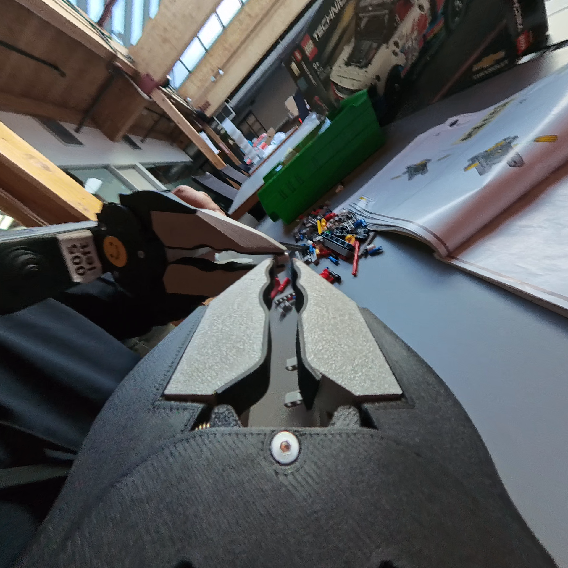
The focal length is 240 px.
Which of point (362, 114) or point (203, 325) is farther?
point (362, 114)

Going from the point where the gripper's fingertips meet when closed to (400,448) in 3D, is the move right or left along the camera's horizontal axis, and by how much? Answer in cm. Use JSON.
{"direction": "right", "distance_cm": 2.5}

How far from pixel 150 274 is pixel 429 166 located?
34.7 centimetres

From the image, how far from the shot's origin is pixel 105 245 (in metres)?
0.195

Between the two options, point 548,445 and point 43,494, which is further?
point 43,494

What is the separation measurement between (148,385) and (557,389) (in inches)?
6.78

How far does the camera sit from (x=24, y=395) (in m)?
0.232

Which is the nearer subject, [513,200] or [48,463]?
[513,200]

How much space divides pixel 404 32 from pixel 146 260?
0.553 metres

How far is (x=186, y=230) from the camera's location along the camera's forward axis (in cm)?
16.5

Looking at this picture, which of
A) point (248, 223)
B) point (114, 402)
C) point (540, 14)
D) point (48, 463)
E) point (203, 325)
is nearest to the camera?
point (114, 402)

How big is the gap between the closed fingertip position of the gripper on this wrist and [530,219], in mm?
179

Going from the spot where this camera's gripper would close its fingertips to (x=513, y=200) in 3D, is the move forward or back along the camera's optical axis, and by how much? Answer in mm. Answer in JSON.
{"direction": "forward", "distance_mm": 29}

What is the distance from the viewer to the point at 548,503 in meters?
0.093

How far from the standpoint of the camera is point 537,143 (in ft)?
0.575

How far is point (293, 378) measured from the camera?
0.231 metres

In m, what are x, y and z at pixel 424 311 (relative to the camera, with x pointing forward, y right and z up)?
(0.184, 0.108, -0.021)

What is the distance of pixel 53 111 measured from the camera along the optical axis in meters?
3.507

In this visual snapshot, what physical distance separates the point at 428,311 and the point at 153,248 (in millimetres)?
216

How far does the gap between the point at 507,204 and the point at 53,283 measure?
332mm

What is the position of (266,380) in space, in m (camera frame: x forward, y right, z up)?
(0.079, -0.006, -0.032)

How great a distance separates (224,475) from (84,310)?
427 millimetres

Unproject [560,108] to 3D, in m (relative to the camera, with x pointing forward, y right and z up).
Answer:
(0.177, 0.205, 0.130)

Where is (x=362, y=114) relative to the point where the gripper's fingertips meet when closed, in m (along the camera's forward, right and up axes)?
(0.299, 0.149, 0.307)

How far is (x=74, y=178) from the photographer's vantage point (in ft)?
11.047

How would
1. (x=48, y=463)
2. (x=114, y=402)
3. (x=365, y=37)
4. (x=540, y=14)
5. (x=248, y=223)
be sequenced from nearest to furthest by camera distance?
(x=114, y=402) → (x=48, y=463) → (x=540, y=14) → (x=365, y=37) → (x=248, y=223)

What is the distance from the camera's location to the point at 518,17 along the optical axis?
0.308 meters
